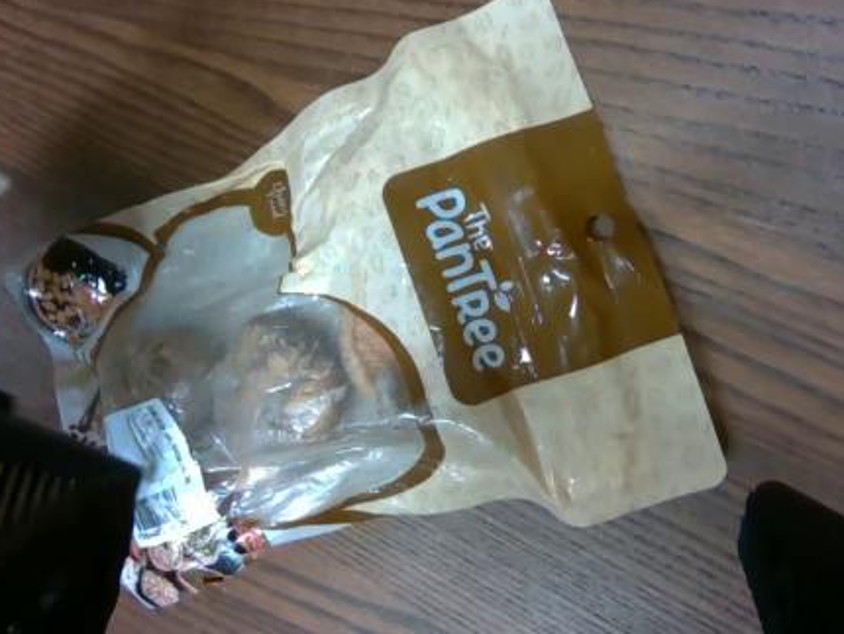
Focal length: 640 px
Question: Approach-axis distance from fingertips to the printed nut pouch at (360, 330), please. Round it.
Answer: Roughly 10 centimeters.

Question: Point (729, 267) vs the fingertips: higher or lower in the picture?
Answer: Higher.

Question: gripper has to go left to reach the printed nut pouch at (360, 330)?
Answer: Yes.

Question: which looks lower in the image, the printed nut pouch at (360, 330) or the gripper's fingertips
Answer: The gripper's fingertips.

